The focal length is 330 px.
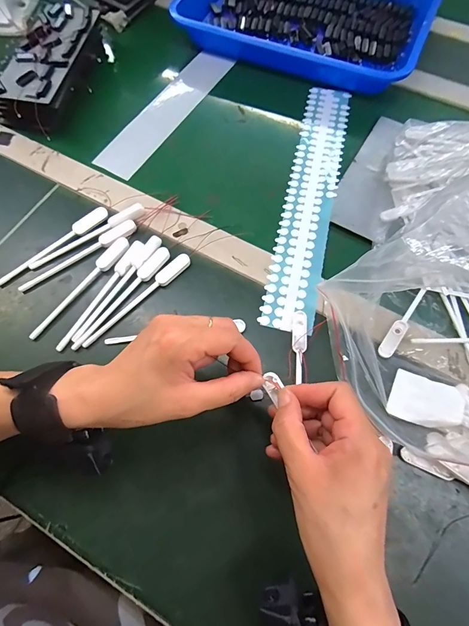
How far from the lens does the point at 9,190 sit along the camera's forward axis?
41.5 centimetres

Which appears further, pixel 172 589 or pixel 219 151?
pixel 219 151

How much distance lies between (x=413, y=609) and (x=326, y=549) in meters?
0.150

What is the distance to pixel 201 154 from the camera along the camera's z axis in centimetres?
45.0

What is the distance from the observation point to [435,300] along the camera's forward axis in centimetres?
36.3

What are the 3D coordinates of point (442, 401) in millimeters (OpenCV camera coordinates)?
(190, 81, 306)

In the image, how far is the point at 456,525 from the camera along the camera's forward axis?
0.940 ft

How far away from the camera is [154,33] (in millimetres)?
560

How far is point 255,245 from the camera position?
0.394m

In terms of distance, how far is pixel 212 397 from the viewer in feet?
0.793

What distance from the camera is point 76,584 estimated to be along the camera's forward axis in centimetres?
31.5

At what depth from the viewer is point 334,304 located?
1.041 feet

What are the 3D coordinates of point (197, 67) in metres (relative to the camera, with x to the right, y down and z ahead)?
(-0.058, -0.382, 0.520)

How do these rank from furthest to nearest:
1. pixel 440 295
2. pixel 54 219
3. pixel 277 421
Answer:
pixel 54 219, pixel 440 295, pixel 277 421

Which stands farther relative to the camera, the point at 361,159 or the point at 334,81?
the point at 334,81

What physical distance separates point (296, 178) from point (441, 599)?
447 millimetres

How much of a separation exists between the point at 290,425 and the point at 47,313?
0.285m

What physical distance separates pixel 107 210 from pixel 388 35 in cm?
50.2

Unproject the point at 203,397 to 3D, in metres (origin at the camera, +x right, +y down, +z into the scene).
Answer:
(-0.023, 0.060, 0.240)

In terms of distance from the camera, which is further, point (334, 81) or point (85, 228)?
point (334, 81)

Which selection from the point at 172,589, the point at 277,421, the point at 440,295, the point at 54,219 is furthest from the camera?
the point at 54,219

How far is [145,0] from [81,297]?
1.754 ft

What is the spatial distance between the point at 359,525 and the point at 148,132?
66.5 centimetres
